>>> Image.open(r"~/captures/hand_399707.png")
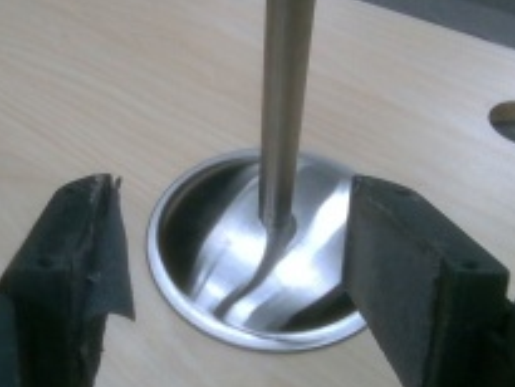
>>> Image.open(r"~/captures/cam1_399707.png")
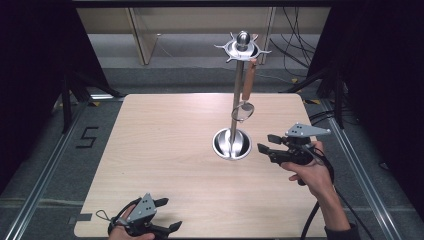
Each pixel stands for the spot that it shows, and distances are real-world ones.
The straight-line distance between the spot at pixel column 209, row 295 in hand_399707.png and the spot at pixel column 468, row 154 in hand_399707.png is 20.7 centimeters.
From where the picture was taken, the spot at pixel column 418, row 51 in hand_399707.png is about 47.2 centimeters away.
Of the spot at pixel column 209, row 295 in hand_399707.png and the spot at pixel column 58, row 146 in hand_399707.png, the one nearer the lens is the spot at pixel column 209, row 295 in hand_399707.png.
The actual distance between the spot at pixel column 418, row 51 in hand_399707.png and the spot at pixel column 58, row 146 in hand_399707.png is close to 30.2 centimeters.
